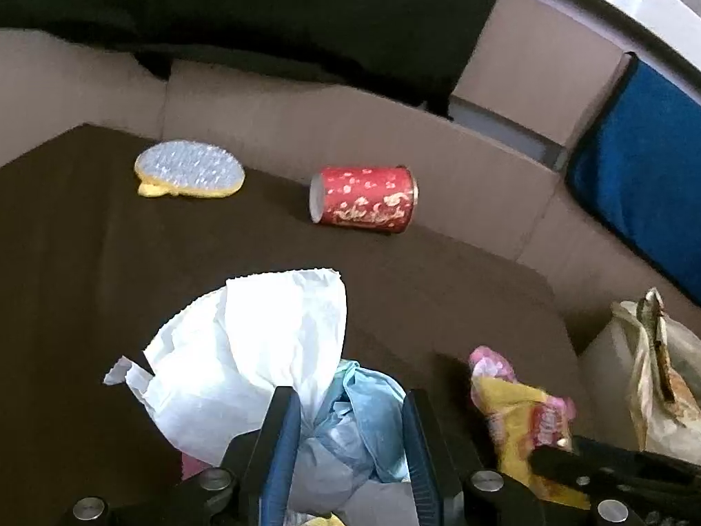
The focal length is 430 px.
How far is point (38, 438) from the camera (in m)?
0.155
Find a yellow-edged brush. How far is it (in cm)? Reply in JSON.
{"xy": [189, 171], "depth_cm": 36.0}
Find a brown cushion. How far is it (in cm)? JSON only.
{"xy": [3, 305], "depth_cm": 19.8}
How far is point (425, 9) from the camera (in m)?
0.315
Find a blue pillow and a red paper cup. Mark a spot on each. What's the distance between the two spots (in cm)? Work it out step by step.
Blue pillow: at (679, 188), depth ~ 36.8 cm
Red paper cup: at (365, 198), depth ~ 36.4 cm
Gap across the image ~ 36.6 cm
Depth gap = 36.8 - 36.4 = 0.4 cm
Straight-line distance = sqrt(gap across the image**2 + depth gap**2) = sqrt(36.6**2 + 0.4**2) = 36.6 cm
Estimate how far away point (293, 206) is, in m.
0.394
